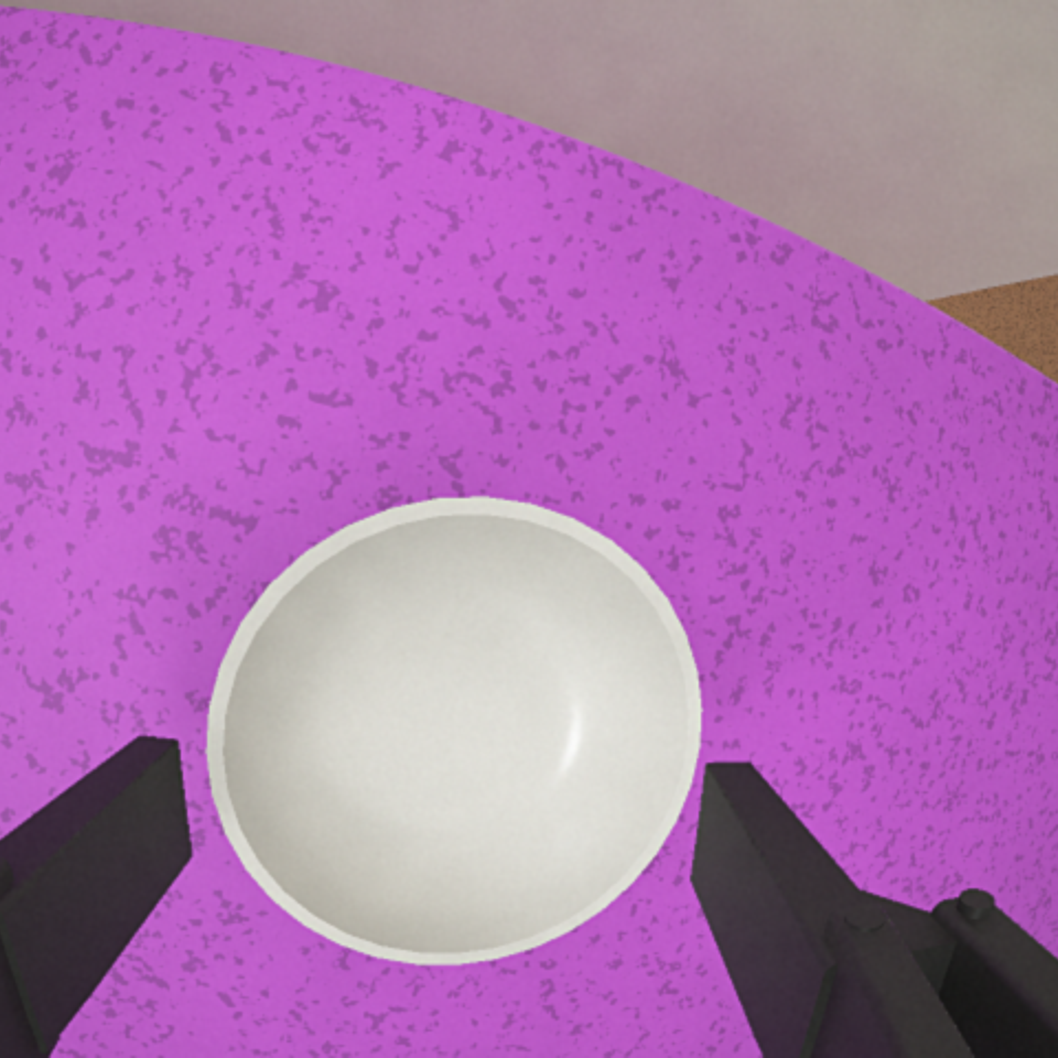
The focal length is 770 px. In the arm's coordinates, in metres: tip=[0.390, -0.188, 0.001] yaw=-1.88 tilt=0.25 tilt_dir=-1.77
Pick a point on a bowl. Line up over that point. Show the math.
Bowl: pixel (455, 730)
Going straight down, the gripper lands at: (408, 747)
Offset right in the image ~ 0.010 m
Offset up in the image ~ 0.003 m
Image right, in the arm's axes = (cos(yaw), sin(yaw)) = (cos(-1.88), sin(-1.88)) = (-0.304, -0.953)
Image up, in the arm's axes = (-sin(yaw), cos(yaw)) = (0.953, -0.304)
Move = offset right * image right + offset up * image up = 0.010 * (-0.304, -0.953) + 0.003 * (0.953, -0.304) = (0.000, -0.010) m
New position = tip + move = (0.390, -0.188) + (0.000, -0.010) = (0.390, -0.198) m
Distance to move = sqrt(0.000**2 + (-0.010)**2) = 0.010 m
Lined up before the move (within 0.02 m)? 0.010 < 0.02, so yes
